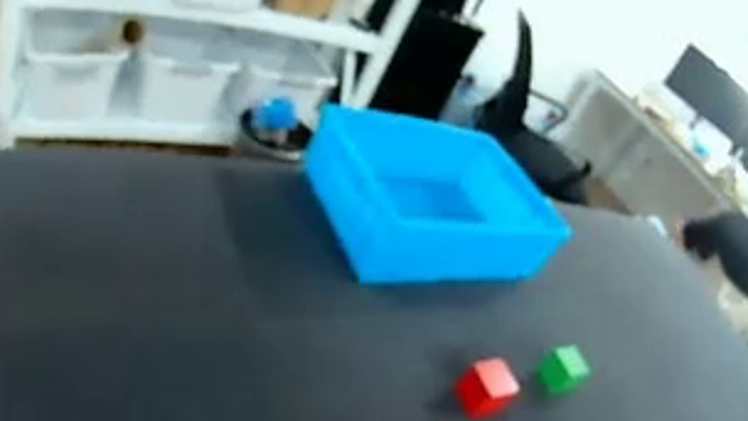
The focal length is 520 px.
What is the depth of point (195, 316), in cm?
32.9
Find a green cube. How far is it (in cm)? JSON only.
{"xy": [562, 372], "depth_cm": 41.0}
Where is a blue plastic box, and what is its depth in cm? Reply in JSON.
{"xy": [426, 200], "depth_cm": 55.6}
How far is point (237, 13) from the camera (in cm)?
123.8
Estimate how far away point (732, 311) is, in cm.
129.1
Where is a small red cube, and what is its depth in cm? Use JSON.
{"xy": [485, 387], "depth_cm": 35.7}
